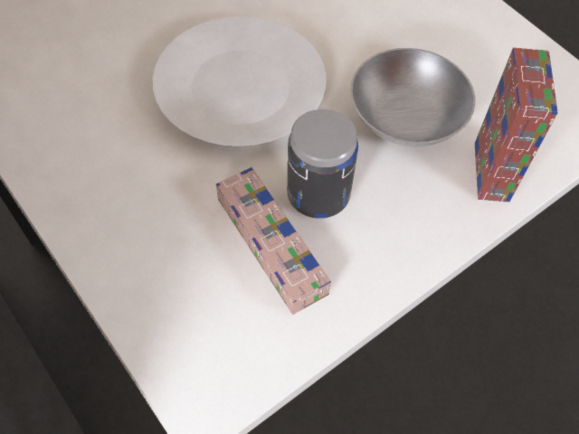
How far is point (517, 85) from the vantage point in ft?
2.397

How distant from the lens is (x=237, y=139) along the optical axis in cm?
88.8

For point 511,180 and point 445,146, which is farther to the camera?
point 445,146

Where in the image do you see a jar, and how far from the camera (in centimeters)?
[321, 163], 74.8 centimeters

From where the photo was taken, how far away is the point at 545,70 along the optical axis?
74.2 cm

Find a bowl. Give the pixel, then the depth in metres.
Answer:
(412, 97), 0.948 metres

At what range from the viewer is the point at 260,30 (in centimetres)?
99.4

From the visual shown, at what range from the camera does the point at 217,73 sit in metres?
0.965

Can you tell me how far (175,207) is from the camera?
0.854 metres

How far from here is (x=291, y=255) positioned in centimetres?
77.9

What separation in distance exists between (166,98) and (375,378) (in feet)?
3.325

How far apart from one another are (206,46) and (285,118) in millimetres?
174

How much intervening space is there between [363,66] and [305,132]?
0.208 metres

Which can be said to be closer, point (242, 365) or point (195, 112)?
point (242, 365)

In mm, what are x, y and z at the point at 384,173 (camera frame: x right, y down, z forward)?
(124, -57, 886)

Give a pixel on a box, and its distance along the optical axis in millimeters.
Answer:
(515, 124), 735 millimeters

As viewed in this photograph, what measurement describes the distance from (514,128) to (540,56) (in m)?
0.090

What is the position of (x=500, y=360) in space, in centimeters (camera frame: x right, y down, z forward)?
(53.2, 36.1, 170.7)

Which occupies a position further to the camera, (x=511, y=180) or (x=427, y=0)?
(x=427, y=0)

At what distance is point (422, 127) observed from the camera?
0.920 meters
